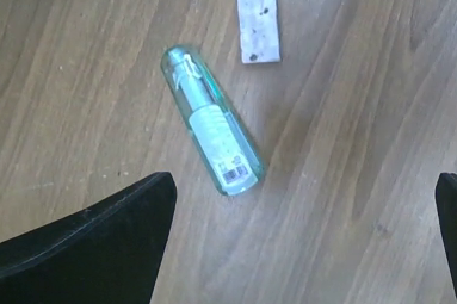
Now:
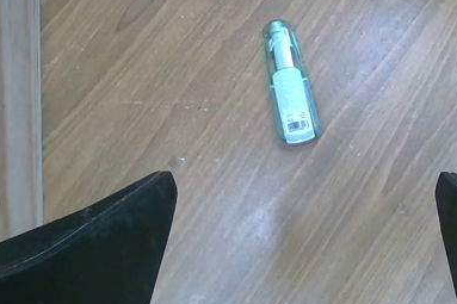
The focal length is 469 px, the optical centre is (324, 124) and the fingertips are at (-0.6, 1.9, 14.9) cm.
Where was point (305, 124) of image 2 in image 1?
[242, 170]
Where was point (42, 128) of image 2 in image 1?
out of view
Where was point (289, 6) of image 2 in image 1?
[185, 21]
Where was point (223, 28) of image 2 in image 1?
[115, 69]
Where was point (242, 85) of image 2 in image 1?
[159, 133]
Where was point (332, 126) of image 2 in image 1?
[276, 158]
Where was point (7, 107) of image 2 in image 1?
out of view
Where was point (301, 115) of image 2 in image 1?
[234, 160]
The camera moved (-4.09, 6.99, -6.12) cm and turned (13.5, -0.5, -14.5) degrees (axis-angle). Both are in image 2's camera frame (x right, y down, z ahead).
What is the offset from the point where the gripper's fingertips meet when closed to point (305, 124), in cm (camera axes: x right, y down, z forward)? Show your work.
In image 1: (242, 170)
Lens distortion: small
Corrected for the turn = (242, 170) rotated by (-13.5, 0.5, 14.5) degrees = (219, 262)
Shift in y = 262 - 124 = 138 px
Pixels from centre = 262 - 124 = 138 px
Depth = (focal length * move down - pixels from centre * move ahead) / shift = (469 * 6.99 - 138 * (-6.12)) / 138 = (3278.31 - (-844.56)) / 138 = 4122.87 / 138 = 29.9 cm
Right of the camera = (x - centre x) * depth / focal length = (305 - 324) * 29.9 / 469 = -1.2 cm
Down from the camera = (y - centre y) * depth / focal length = (124 - 124) * 29.9 / 469 = 0.0 cm
From the fingertips = (right, down, depth) - fingertips = (-1.2, 0.0, 29.9) - (-0.6, 1.9, 14.9) = (-0.6, -1.9, 15.0) cm
Would closing now pinch that exact spot? no
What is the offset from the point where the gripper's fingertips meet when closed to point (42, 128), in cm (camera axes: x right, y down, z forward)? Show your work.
In image 1: out of view, so can't triangulate
Estimated depth ≈ 31.6 cm
Right of the camera ≈ -19.2 cm
Down from the camera ≈ 0.2 cm
From the fingertips = (right, down, depth) - fingertips = (-19.2, 0.2, 31.6) - (-0.6, 1.9, 14.9) = (-18.6, -1.7, 16.7) cm
Would closing now pinch that exact spot? no
